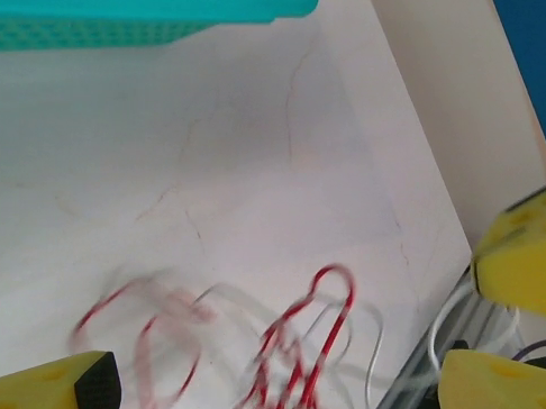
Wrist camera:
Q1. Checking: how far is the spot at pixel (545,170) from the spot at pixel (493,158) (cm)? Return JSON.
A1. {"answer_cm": 6.7}

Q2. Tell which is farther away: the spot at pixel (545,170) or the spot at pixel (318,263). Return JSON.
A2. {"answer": "spot at pixel (545,170)"}

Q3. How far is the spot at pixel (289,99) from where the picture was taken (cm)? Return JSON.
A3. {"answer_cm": 39.6}

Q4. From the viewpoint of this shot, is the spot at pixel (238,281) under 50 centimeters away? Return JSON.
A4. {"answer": true}

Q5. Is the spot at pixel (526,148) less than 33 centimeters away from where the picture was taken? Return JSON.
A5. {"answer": false}

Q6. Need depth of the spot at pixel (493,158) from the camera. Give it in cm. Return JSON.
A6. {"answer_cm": 63.5}

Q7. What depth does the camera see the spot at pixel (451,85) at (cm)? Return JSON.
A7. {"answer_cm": 64.2}

